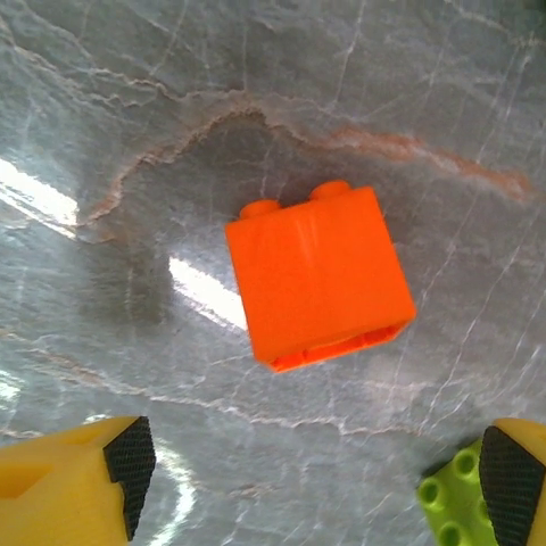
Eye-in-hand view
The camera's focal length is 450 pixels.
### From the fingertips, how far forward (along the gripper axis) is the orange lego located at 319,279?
Approx. 8 mm.

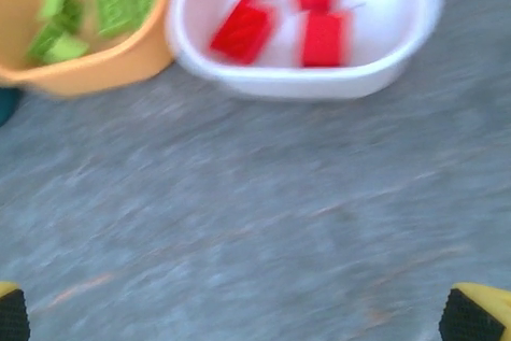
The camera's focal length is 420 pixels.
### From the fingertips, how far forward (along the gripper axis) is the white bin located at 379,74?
Approx. 166 mm.

